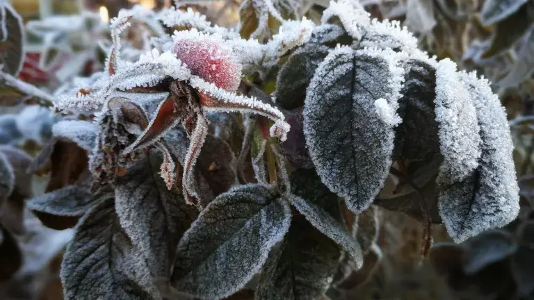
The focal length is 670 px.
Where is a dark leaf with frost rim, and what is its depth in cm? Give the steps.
Position in the image: (487, 174)
Opposite edges: (476, 234), (487, 82)
Size in pixels = sqrt((487 - 476)^2 + (234 - 82)^2) = 152 px
Physical size ≈ 3.6 cm
Distance from the camera = focal length * physical size / size in pixels = 670 * 3.6 / 152 = 15.9 cm
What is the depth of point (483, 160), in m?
0.160
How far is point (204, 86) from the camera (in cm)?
15.1
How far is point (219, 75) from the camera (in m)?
0.157
